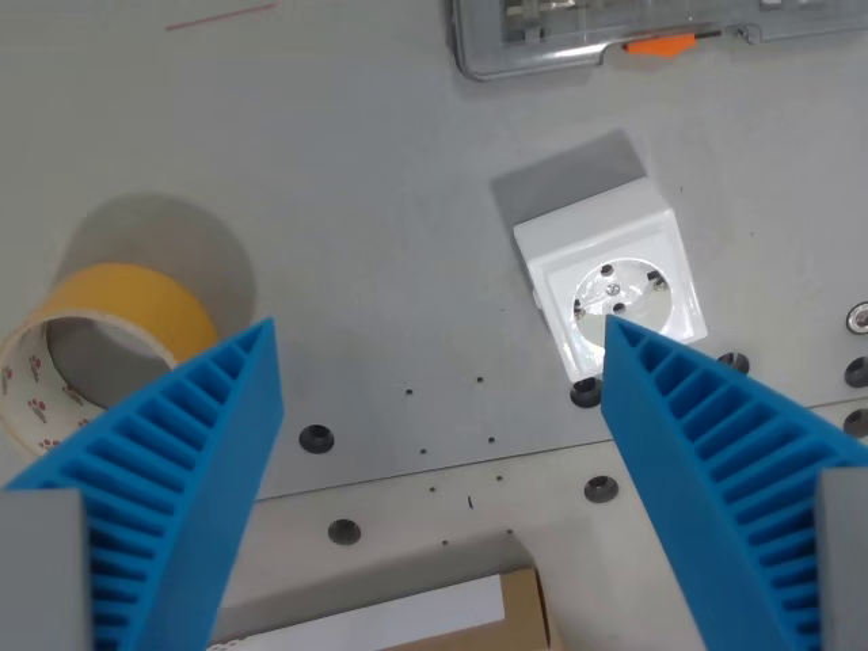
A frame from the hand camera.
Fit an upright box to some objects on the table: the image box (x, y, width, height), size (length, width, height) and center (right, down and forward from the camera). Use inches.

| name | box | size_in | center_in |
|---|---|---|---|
| white power socket | [514, 178, 193, 204] | [2.4, 2.4, 2.0] | [2.9, -0.9, 14.1] |

